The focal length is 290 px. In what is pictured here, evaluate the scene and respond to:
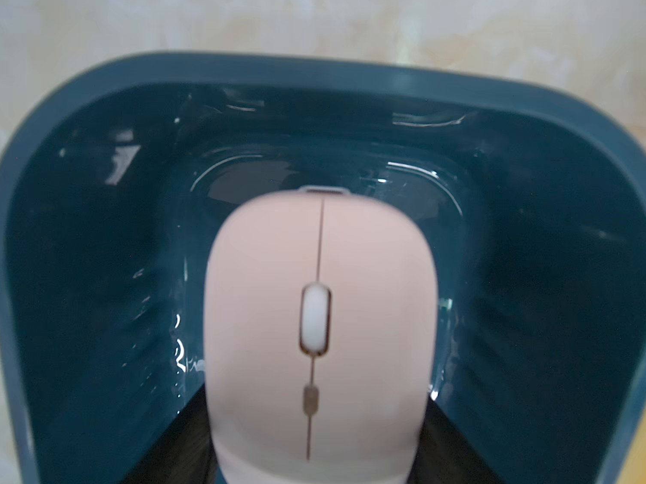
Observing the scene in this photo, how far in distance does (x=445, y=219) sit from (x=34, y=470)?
0.16 metres

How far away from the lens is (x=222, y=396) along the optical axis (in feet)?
0.23

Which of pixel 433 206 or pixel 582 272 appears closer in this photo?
pixel 582 272

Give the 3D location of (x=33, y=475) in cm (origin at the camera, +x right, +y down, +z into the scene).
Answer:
(-8.4, 6.3, 8.3)

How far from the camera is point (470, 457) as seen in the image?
0.06 m

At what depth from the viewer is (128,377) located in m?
0.12

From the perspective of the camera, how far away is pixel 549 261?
9.5 centimetres

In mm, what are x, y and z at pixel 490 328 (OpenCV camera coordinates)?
(68, 32, 121)

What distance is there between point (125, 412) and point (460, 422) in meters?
0.14

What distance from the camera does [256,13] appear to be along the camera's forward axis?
0.358ft

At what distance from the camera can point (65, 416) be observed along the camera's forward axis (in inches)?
3.50

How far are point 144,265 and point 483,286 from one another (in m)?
0.14

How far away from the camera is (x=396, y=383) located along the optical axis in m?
0.07

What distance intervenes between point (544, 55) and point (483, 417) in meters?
0.14

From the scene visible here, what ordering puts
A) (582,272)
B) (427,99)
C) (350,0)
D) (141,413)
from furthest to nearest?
(141,413), (350,0), (582,272), (427,99)

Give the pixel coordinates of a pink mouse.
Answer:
(318, 326)

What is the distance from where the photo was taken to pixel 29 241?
0.07 meters

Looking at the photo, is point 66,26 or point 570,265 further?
point 66,26
